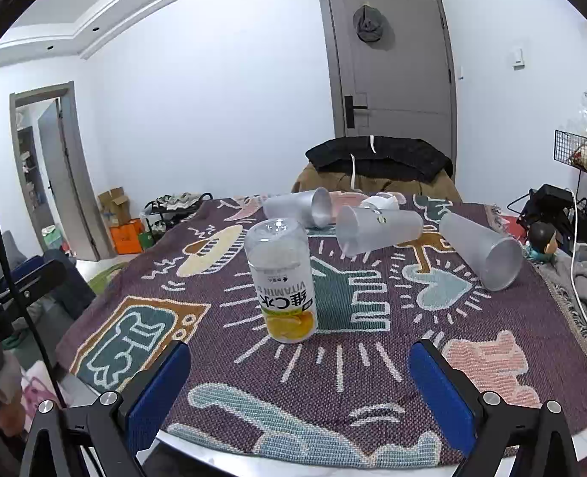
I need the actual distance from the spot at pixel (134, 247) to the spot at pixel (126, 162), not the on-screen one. 0.9 metres.
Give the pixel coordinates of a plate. No plate visible.
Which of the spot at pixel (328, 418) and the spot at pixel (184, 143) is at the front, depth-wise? The spot at pixel (328, 418).
